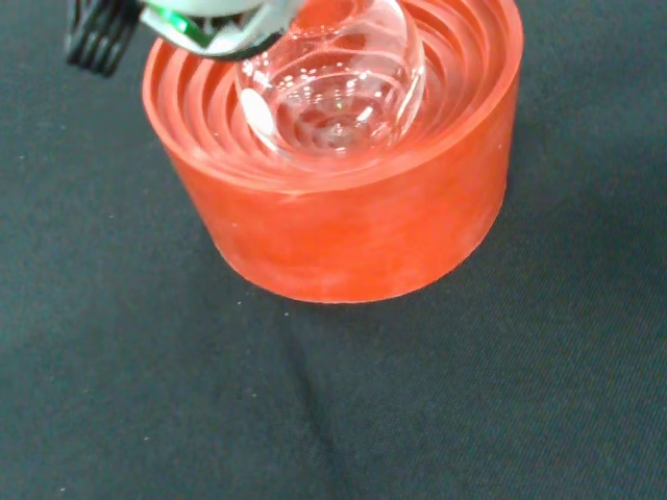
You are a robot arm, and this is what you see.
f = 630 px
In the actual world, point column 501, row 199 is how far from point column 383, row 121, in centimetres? It comes to 4.5 cm.
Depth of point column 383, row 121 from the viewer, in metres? The camera is 0.160 m from point column 383, row 121.
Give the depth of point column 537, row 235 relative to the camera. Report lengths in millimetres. Roughly 178 mm.
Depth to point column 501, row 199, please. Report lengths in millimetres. Somewhere near 182 mm.
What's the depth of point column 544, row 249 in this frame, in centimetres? That's 17.5 cm.
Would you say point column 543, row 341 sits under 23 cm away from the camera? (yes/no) yes
